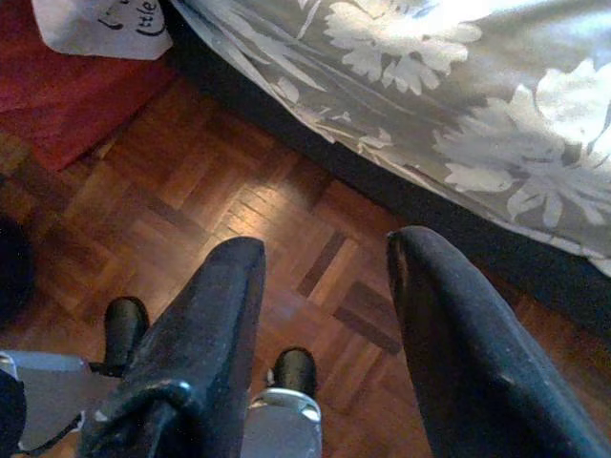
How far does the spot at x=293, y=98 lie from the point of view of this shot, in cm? 42.8 cm
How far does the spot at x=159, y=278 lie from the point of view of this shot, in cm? 65.4 cm
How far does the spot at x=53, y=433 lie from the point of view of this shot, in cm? 34.8 cm
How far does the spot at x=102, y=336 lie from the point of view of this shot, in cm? 64.4 cm
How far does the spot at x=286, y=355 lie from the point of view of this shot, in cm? 64.0 cm
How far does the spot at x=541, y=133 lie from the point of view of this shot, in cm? 27.6 cm
